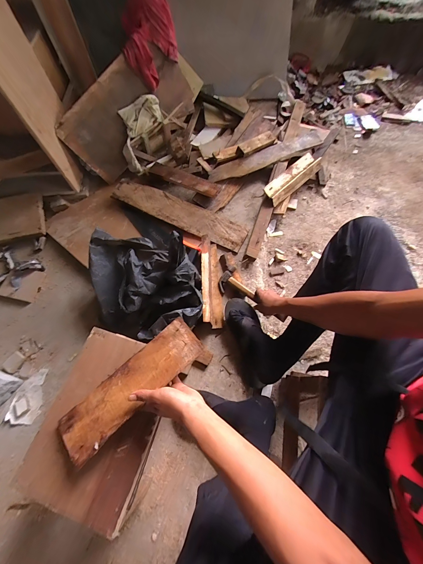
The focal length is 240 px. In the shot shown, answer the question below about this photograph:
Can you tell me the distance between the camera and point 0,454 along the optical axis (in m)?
0.65

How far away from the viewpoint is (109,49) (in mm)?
1241

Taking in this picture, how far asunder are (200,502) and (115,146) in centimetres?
117.6

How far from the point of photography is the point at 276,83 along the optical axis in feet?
3.76

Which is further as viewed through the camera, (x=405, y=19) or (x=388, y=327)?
(x=405, y=19)

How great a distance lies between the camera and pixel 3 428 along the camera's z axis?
675mm

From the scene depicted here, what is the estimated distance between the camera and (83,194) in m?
1.01

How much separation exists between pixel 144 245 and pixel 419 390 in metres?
0.71

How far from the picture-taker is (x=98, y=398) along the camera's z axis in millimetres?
481

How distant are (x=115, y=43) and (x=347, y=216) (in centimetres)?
143.3

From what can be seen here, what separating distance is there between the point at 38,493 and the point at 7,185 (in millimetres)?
1127

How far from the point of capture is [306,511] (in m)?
0.29

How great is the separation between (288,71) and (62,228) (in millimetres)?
1369

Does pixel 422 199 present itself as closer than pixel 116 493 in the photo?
No

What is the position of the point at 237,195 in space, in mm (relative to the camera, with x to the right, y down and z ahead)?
(109, -359, 985)

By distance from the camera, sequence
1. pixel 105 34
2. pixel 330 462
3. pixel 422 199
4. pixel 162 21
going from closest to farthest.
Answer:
pixel 330 462 < pixel 162 21 < pixel 422 199 < pixel 105 34

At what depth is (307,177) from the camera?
1006 millimetres

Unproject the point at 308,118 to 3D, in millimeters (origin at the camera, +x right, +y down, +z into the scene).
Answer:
(493, -832, 1205)

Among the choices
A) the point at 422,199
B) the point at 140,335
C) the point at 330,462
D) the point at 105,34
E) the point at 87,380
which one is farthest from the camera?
the point at 105,34

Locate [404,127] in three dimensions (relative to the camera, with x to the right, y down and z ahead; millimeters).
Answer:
(952, -764, 1169)

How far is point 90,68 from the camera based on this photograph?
1141mm

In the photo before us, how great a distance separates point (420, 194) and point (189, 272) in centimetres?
108.2

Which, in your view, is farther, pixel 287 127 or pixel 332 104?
pixel 332 104
